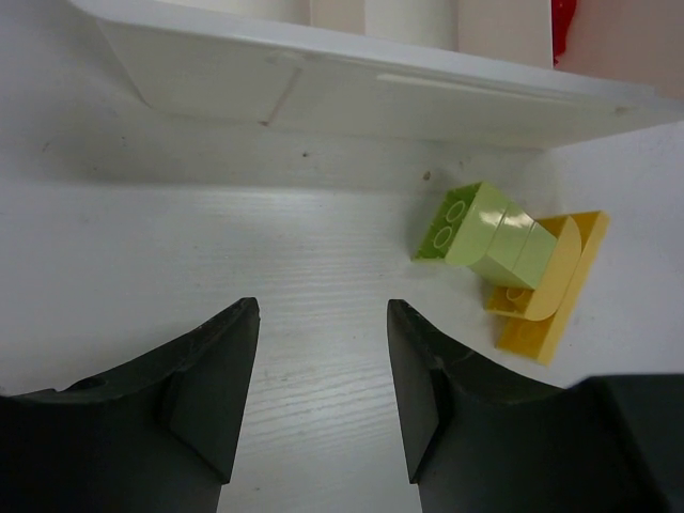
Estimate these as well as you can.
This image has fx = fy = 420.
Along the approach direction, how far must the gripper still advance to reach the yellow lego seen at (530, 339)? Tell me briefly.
About 3.0 cm, forward only.
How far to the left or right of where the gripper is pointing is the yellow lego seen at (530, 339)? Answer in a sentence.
My estimate is 10.9 cm right.
